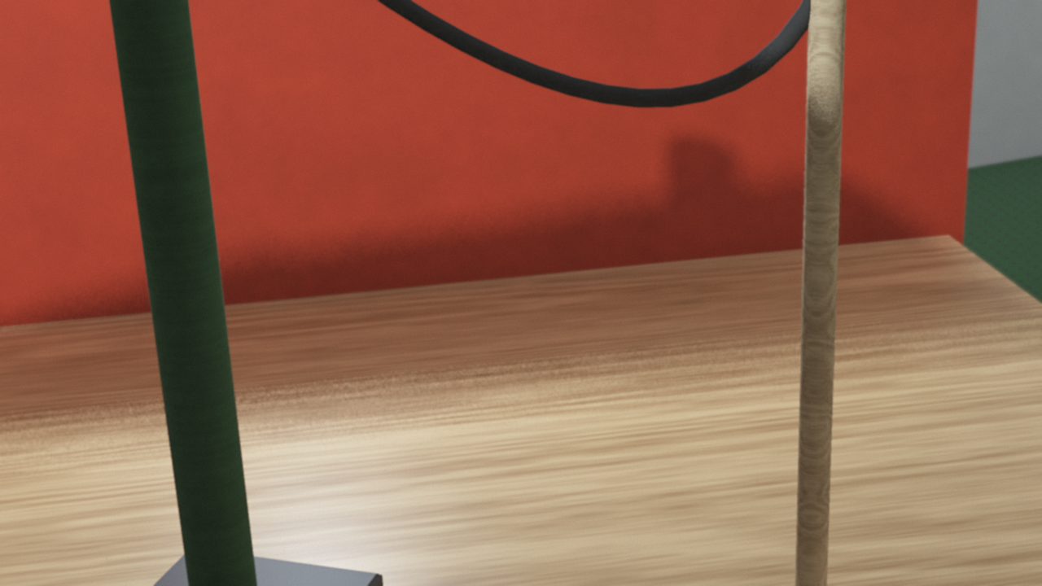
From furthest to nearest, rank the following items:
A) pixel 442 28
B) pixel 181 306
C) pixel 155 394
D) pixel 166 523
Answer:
1. pixel 155 394
2. pixel 166 523
3. pixel 181 306
4. pixel 442 28

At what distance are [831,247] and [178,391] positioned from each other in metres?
0.275

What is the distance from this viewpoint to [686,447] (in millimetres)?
876

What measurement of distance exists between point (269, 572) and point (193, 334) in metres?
0.156

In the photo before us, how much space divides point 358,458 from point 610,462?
143 mm

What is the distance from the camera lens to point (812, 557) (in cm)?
58.9

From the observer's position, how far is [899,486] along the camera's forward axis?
0.823 m

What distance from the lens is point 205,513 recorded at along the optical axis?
0.663 metres

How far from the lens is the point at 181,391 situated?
2.110 ft

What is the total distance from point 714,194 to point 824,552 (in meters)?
0.587

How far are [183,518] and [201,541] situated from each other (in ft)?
0.041

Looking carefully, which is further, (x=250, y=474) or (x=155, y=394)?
(x=155, y=394)

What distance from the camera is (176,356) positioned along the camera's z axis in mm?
638

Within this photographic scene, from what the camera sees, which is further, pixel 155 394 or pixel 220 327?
pixel 155 394

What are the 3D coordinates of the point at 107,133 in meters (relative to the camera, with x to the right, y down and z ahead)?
(-0.283, -0.109, 1.062)

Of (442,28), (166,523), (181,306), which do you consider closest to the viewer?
(442,28)

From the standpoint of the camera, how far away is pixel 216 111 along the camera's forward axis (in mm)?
1069

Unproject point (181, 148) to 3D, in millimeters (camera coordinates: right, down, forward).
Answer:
(-133, -57, 609)

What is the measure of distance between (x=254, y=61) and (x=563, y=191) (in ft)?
0.787

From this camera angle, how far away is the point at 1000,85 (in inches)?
158.07

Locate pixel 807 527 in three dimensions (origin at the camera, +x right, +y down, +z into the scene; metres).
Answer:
(0.108, 0.089, 0.585)

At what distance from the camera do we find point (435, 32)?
56.5cm
